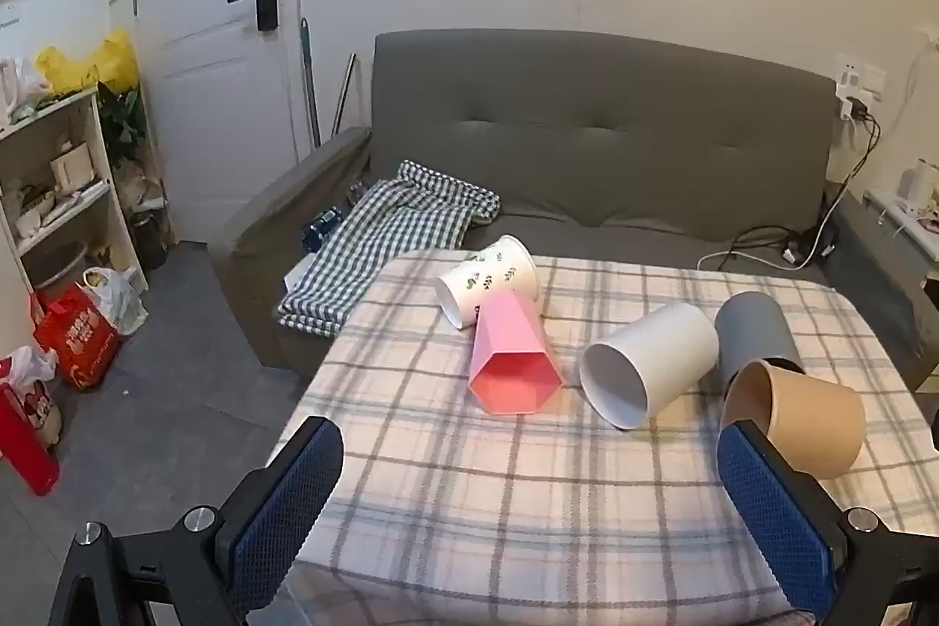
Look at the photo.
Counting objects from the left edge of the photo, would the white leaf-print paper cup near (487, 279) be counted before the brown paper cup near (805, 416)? Yes
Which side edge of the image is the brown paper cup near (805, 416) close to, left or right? Right
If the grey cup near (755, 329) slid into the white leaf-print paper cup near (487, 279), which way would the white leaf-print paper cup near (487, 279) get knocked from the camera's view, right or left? Left
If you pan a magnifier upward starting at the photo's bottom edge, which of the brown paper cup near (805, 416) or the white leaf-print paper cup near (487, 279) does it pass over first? The brown paper cup
